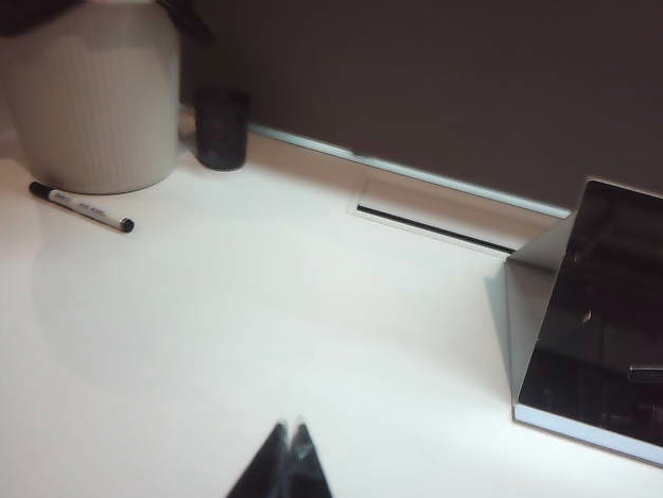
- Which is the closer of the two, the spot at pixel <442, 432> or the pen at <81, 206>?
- the spot at pixel <442, 432>
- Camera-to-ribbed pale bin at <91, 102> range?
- 536 mm
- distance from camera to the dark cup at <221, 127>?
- 687 mm
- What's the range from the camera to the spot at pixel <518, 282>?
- 615 mm
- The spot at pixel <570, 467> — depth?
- 429 mm
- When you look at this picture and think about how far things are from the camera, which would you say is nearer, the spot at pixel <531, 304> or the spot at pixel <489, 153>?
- the spot at pixel <531, 304>
